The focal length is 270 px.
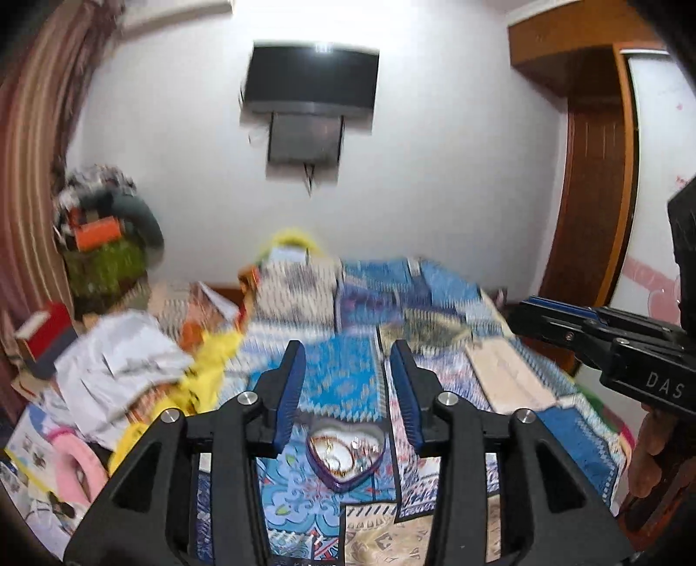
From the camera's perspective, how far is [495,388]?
1.249 feet

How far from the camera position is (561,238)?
1675mm

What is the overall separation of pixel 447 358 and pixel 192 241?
156.7 centimetres

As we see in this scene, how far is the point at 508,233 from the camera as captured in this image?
5.854 ft

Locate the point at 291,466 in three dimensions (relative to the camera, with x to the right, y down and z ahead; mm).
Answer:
(-72, 233, 270)

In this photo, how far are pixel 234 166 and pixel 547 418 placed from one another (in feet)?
5.476

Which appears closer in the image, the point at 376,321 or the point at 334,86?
the point at 376,321

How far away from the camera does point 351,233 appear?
5.287 feet

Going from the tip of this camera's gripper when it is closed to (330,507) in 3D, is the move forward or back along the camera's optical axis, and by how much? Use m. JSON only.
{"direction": "forward", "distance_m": 0.092}

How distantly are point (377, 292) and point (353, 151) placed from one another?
0.962 m

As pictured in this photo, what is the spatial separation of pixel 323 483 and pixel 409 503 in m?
0.107

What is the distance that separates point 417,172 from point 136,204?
168.0 centimetres

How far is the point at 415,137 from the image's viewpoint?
142.6 centimetres

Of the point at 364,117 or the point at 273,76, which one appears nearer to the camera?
the point at 273,76

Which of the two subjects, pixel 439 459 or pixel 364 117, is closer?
pixel 439 459

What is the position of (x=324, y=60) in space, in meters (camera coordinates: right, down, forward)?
(-0.135, -1.222, 1.111)

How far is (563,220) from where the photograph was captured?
164.3cm

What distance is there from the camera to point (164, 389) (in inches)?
19.50

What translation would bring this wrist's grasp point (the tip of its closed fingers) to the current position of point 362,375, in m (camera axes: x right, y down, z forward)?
(0.024, 0.129, 0.313)

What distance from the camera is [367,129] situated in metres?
1.373

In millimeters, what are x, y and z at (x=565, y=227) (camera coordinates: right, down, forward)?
(1769, -431, 1626)

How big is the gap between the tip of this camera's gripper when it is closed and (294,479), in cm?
25.1

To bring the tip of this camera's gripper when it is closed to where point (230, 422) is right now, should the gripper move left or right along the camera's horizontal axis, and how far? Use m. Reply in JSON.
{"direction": "left", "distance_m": 0.035}

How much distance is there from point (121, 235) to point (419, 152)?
181.3 cm

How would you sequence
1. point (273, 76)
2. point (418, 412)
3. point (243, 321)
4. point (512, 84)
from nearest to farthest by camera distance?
point (418, 412) < point (243, 321) < point (273, 76) < point (512, 84)

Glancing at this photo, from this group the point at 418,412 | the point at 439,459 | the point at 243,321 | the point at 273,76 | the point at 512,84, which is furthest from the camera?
the point at 512,84

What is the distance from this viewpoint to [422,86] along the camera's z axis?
4.244 feet
